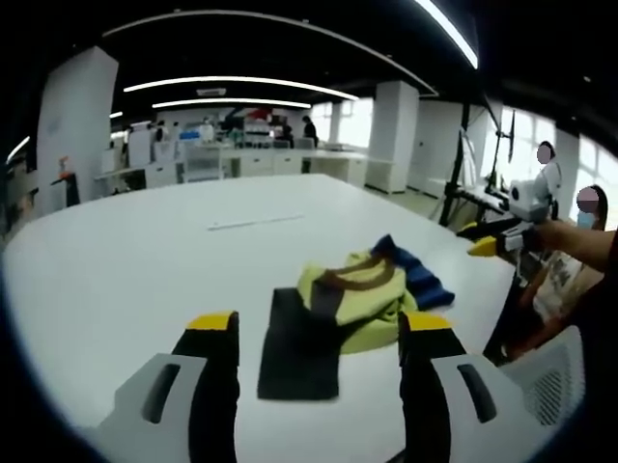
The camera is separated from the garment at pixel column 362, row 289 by 0.285 metres.
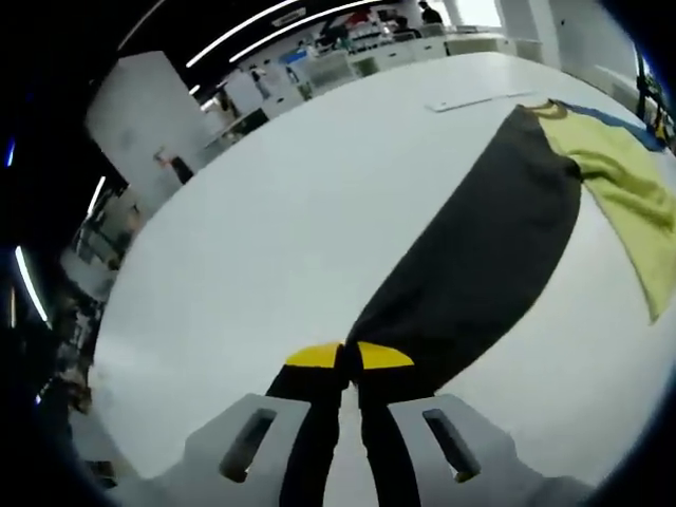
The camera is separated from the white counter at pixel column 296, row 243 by 0.257 metres.
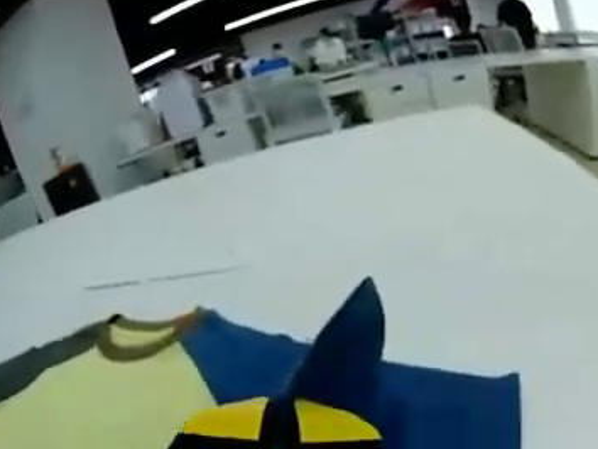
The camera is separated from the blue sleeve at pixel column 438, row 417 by 0.170 metres.
